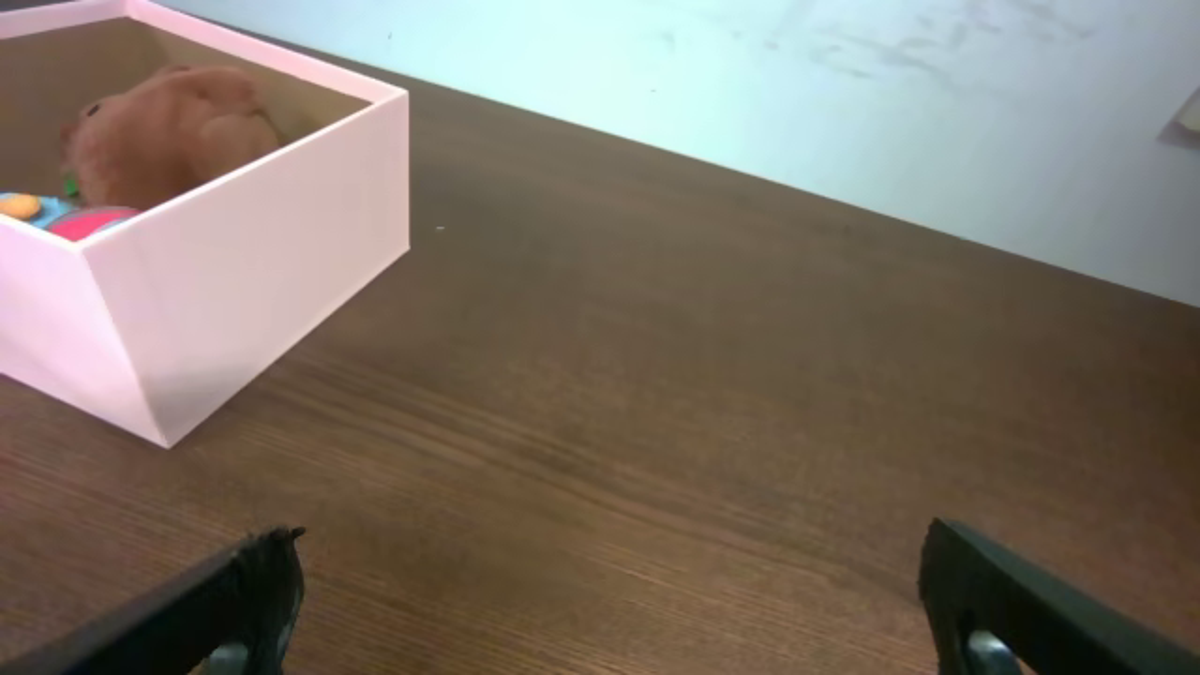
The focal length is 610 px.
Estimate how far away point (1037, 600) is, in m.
0.070
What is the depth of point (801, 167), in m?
0.582
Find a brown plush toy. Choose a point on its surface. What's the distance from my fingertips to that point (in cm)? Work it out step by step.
Where the fingertips would meet: pixel (593, 558), depth ≈ 9.5 cm
Brown plush toy: pixel (169, 134), depth ≈ 29.7 cm
Ahead = object depth − fingertip depth = 29.7 − 9.5 = 20.2 cm
Right of the fingertips ≈ -21.0 cm
Down from the fingertips ≈ -13.4 cm
Total distance = √(ahead² + right² + down²) = √(20.2² + (-21.0)² + (-13.4)²) = 32.1 cm
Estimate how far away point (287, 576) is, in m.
0.092
